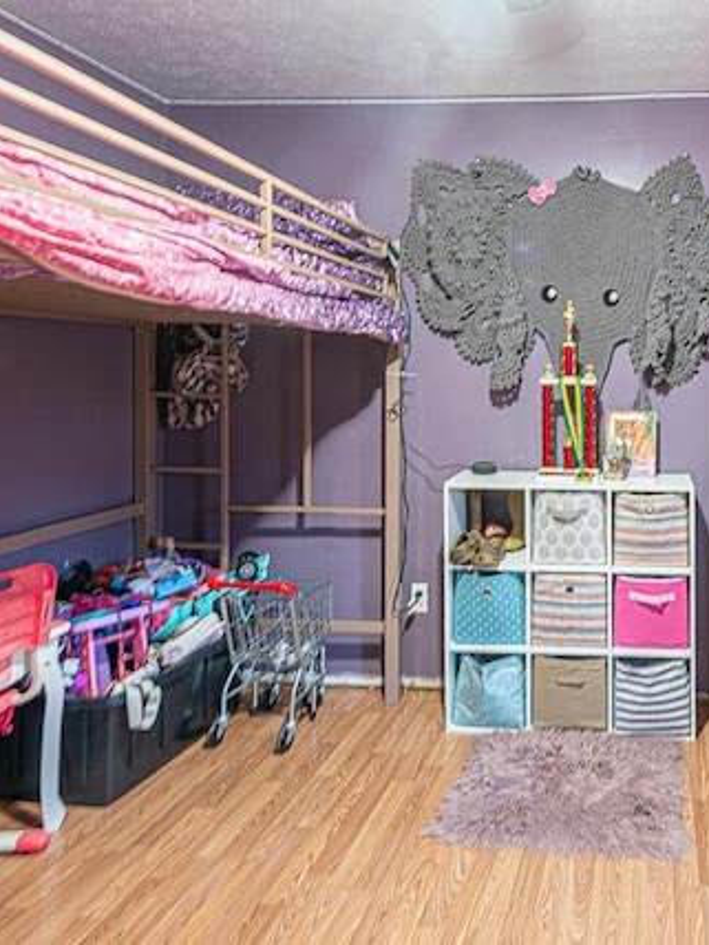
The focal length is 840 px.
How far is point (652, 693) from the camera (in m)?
3.174
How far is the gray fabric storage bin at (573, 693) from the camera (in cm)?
322.5
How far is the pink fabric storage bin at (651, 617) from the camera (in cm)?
316.2
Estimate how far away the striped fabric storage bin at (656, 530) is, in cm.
315.4
